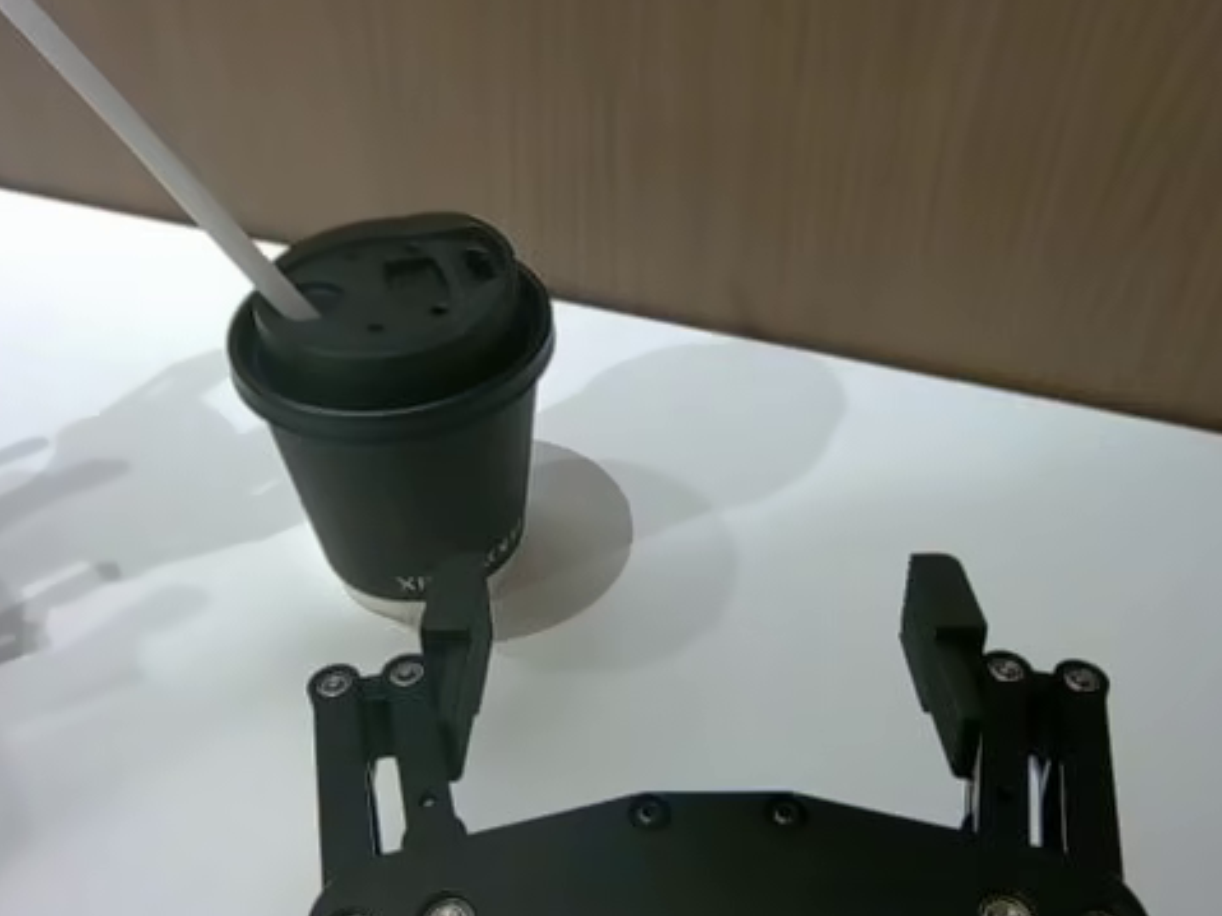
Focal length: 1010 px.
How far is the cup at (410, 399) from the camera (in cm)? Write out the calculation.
True size ≈ 8.1 cm
Edge pixels: (286, 467), (551, 324)
Apparent size = sqrt((551 - 286)^2 + (467 - 324)^2) = 301 px
Distance = focal length * true size / apparent size = 1010 * 8.1 / 301 = 27.2 cm
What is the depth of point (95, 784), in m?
0.275
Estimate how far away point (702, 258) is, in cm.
42.8
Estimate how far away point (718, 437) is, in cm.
40.4
